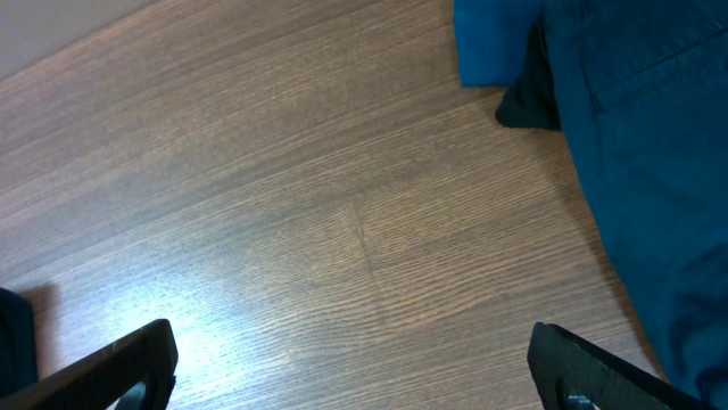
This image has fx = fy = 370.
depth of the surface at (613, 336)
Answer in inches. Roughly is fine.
9
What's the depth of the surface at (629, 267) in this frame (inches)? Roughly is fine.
9
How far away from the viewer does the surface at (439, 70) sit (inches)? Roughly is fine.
12
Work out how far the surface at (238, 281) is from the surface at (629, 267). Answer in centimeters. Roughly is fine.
27
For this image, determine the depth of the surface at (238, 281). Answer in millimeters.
286
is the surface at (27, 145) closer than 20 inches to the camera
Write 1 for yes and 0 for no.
1
